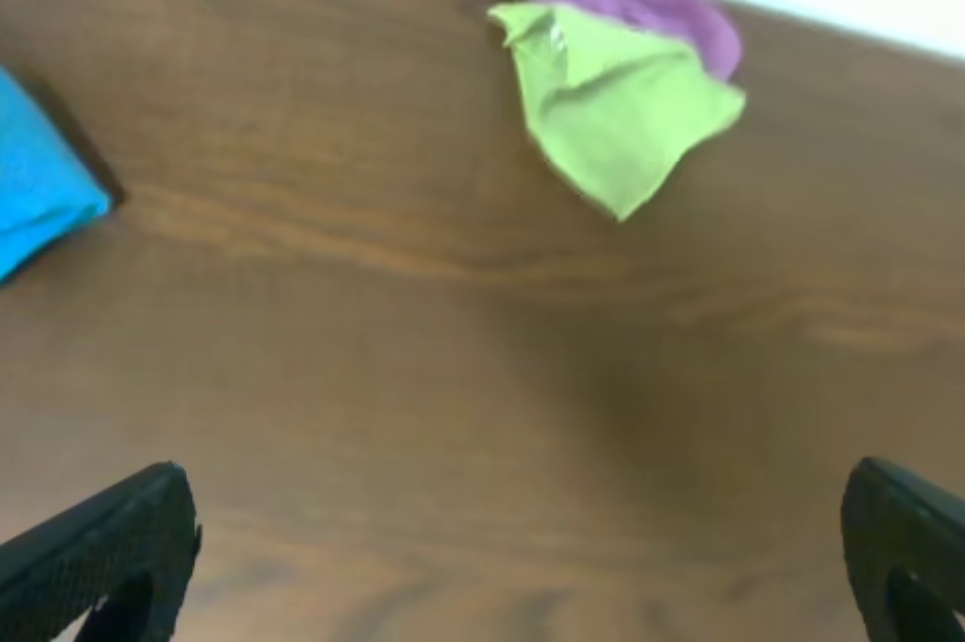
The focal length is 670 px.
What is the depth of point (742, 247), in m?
0.518
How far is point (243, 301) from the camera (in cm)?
40.9
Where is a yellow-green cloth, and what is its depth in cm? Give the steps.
Position in the image: (626, 104)
Opposite edges: (506, 5), (678, 157)
Size in pixels = √((678 − 506)² + (157 − 5)²) = 230 px
Real size ≈ 18.6 cm
Depth = focal length × real size / size in pixels = 670 × 18.6 / 230 = 54.2 cm
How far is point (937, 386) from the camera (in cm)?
50.4
